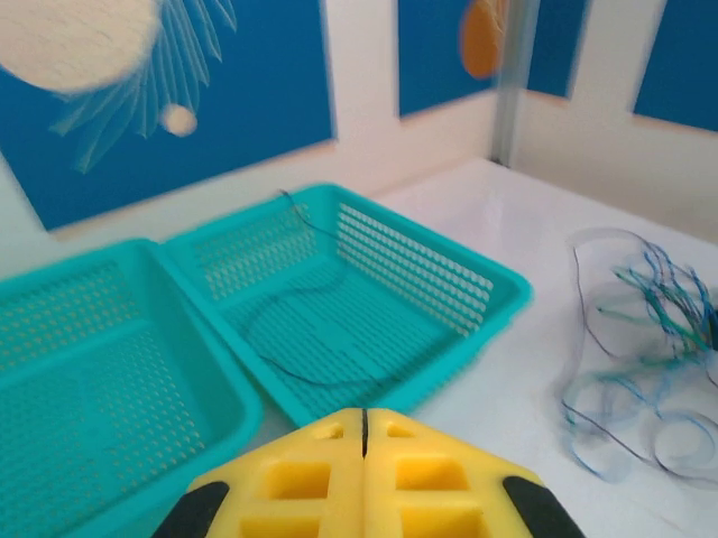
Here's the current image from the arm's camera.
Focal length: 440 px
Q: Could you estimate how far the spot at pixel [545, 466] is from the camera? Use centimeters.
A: Depth: 38.2 centimeters.
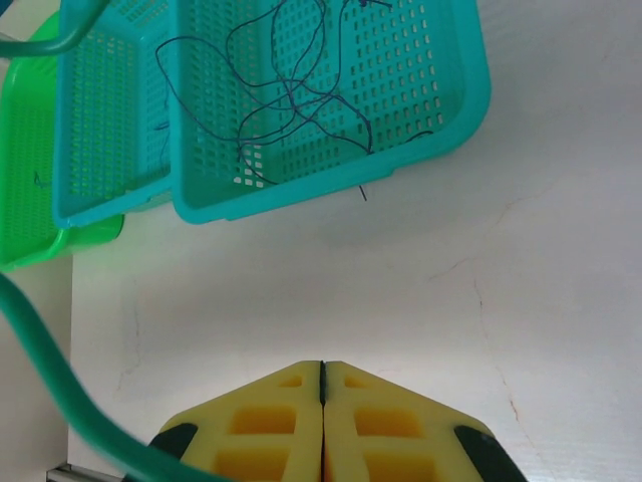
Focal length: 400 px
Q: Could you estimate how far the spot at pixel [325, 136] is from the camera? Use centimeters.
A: Depth: 38.5 centimeters.
